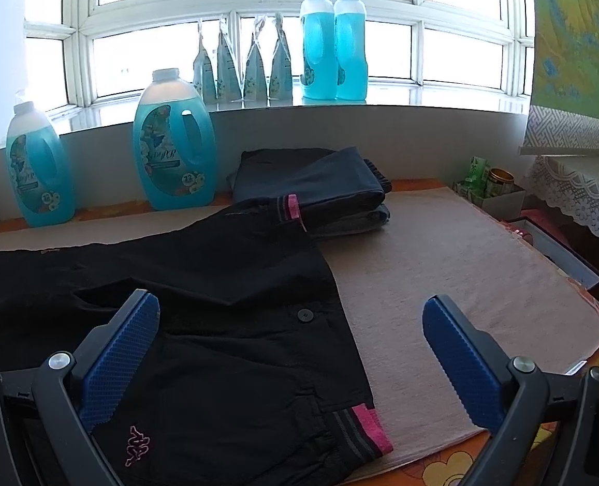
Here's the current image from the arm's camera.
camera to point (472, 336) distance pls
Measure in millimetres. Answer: 85 millimetres
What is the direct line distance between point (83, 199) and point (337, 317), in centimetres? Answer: 63.0 centimetres
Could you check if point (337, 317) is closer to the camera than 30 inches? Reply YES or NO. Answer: YES
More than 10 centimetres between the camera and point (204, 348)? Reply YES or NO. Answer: YES
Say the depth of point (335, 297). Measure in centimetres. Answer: 36.7 centimetres
